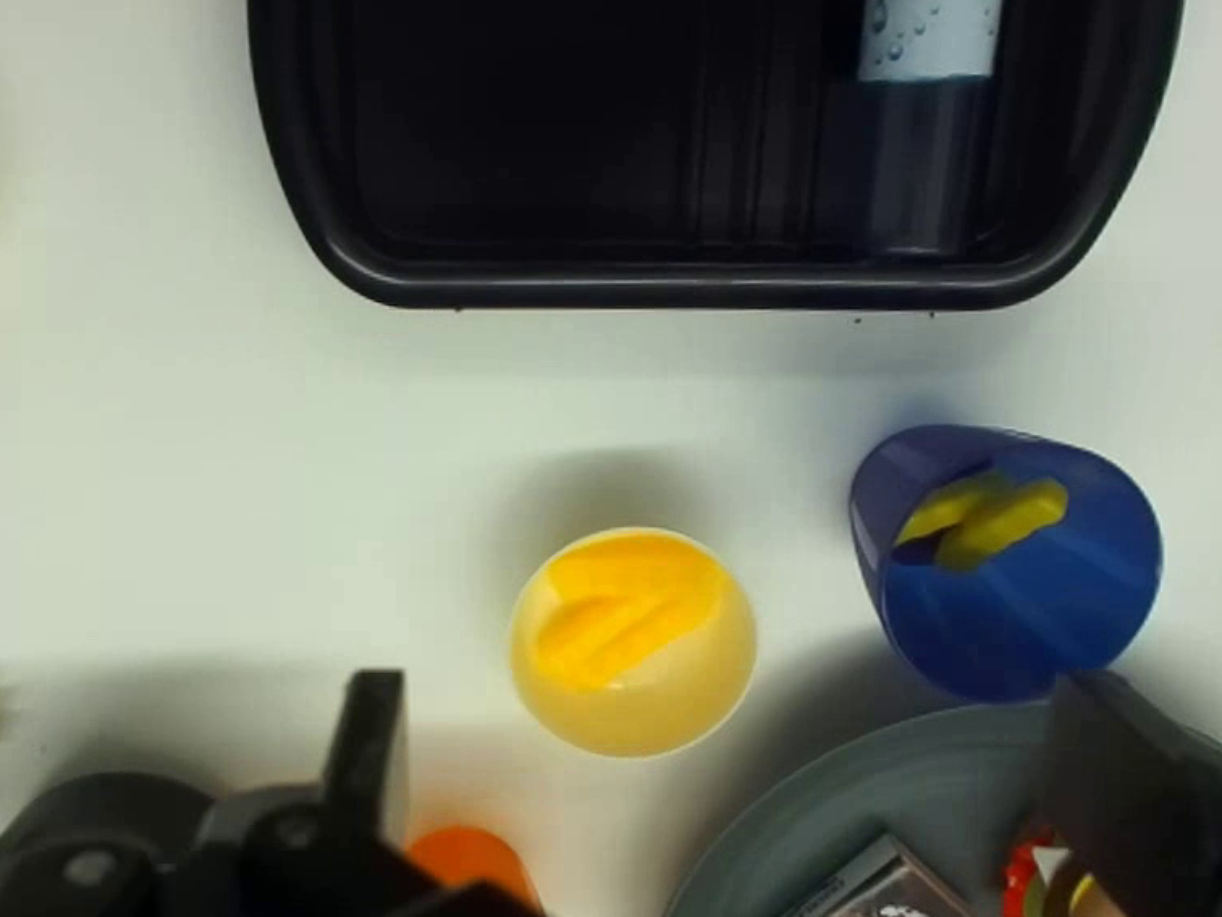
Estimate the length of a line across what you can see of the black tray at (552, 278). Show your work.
Physical size ≈ 25.1 cm
Edges: (265, 141), (1148, 141)
Apparent size = 1148 − 265 = 883 px
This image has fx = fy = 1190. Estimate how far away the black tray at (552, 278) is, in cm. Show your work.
Distance from the camera = focal length × physical size / apparent size = 1190 × 25.1 / 883 = 33.8 cm
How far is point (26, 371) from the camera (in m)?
0.392
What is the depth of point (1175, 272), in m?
0.376
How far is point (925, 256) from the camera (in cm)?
36.2
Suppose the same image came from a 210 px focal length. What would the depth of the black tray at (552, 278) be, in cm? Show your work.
Distance from the camera = focal length × physical size / apparent size = 210 × 25.1 / 883 = 6.0 cm
